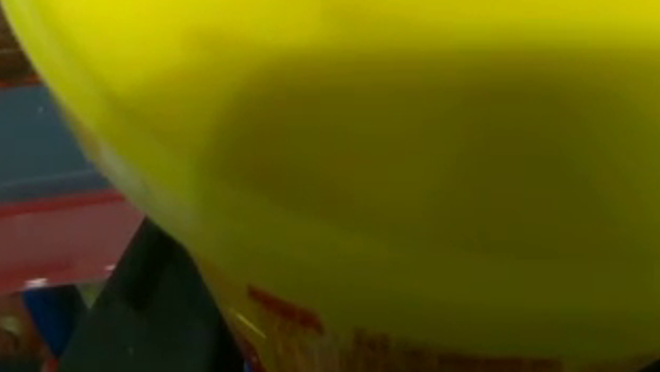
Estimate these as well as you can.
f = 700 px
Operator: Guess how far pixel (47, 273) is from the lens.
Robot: 29.0 cm
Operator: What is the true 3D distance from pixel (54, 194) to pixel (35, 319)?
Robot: 32.8 cm
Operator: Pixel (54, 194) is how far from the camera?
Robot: 28.6 cm
